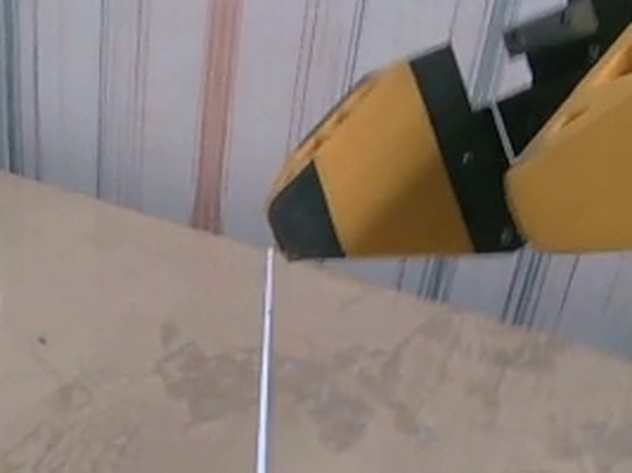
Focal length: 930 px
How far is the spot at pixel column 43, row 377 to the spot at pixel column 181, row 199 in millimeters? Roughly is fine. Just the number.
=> 331
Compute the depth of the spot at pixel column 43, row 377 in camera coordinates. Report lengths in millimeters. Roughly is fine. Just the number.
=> 577
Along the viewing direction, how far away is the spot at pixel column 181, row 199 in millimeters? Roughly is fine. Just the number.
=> 880
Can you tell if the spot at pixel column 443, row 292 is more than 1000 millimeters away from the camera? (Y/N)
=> N
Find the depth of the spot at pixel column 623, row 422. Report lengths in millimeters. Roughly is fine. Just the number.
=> 624
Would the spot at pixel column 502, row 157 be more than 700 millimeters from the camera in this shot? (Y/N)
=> N
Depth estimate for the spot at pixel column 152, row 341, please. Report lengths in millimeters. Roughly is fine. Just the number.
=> 633
